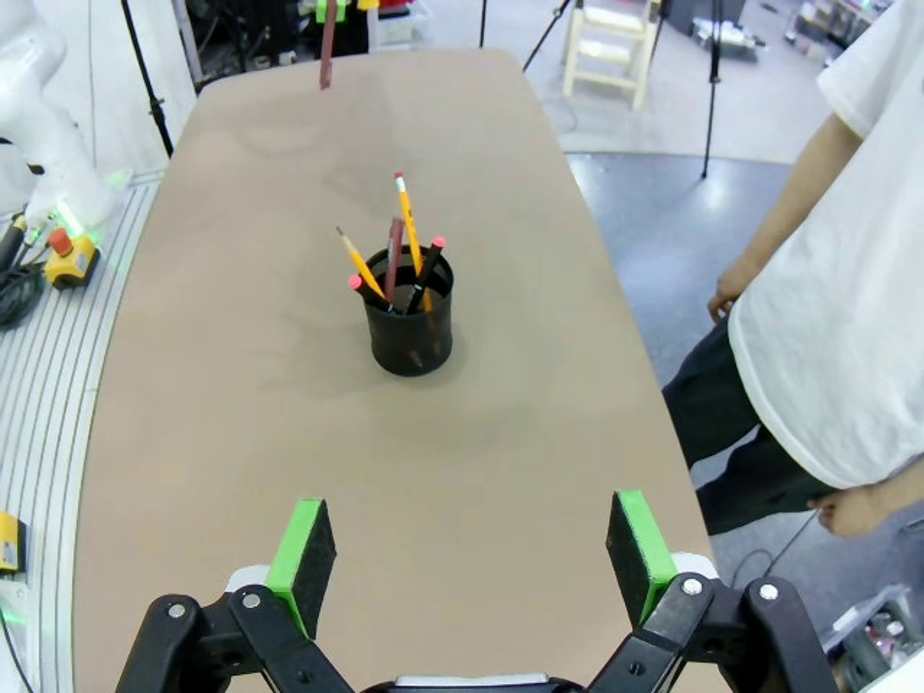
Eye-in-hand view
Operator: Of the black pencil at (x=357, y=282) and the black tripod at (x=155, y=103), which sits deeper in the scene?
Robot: black tripod
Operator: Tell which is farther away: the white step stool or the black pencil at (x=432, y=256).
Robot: white step stool
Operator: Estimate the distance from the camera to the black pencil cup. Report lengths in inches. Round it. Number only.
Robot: 18
